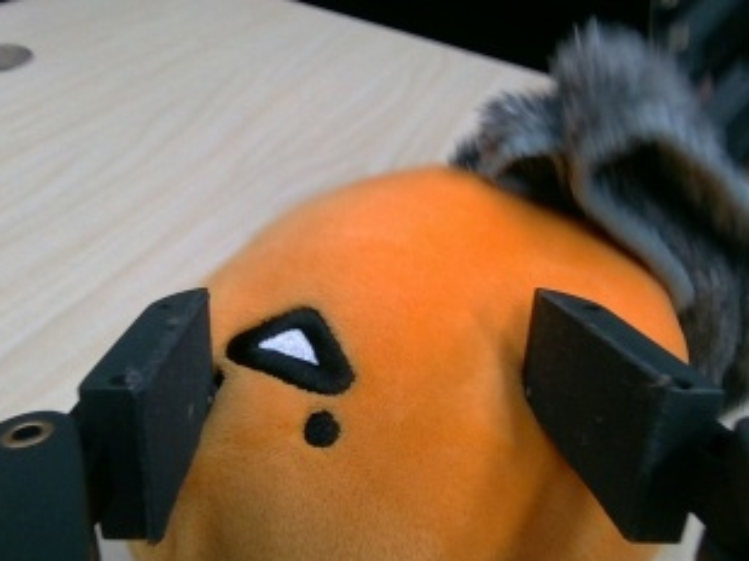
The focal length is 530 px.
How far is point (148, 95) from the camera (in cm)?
35.0
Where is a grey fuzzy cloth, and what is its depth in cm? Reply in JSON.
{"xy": [602, 146], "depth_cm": 11.1}
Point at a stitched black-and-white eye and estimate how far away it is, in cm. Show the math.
Pixel: (291, 346)
Edges: (283, 381), (311, 311)
Apparent span = √((311 − 283)² + (381 − 311)²) = 75 px
Physical span ≈ 1.4 cm
Depth = focal length × physical span / apparent span = 530 × 1.4 / 75 = 9.9 cm
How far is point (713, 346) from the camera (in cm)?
14.1
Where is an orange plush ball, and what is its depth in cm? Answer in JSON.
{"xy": [378, 470], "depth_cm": 10.8}
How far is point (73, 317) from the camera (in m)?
0.216
